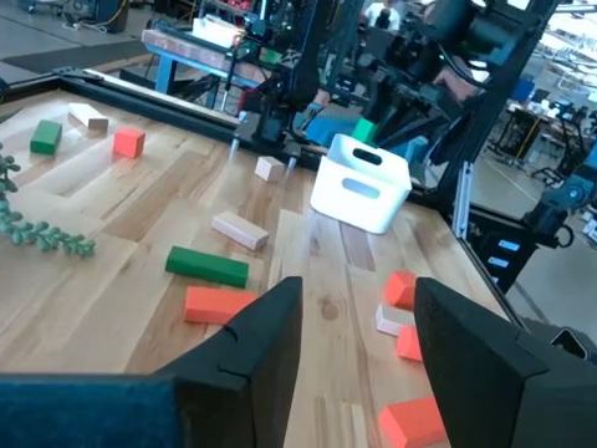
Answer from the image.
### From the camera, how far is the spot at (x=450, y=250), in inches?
24.9 inches from the camera.

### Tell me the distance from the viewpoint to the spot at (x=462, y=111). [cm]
I'd say 50.8 centimeters.

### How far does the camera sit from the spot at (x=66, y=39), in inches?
Depth: 171.9 inches.

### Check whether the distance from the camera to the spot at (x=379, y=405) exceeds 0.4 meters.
No

